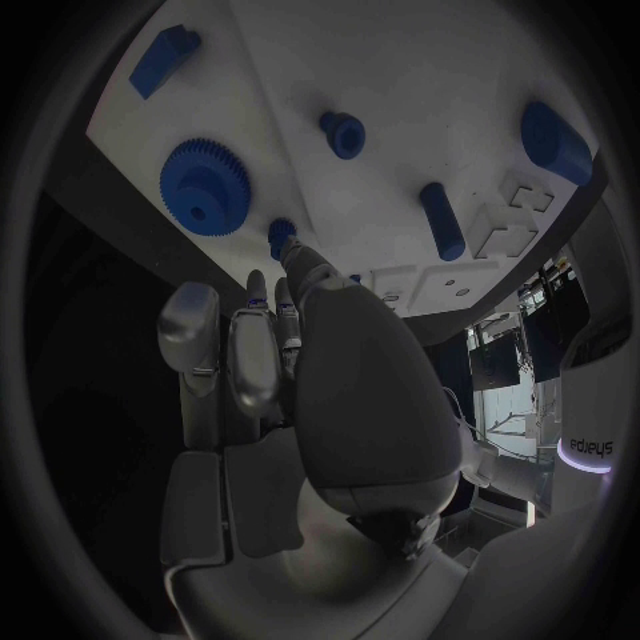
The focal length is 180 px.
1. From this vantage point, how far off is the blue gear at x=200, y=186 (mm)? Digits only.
77
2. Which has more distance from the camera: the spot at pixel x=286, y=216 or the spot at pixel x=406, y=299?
spot at pixel x=406, y=299
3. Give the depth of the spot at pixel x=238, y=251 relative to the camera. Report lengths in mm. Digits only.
157
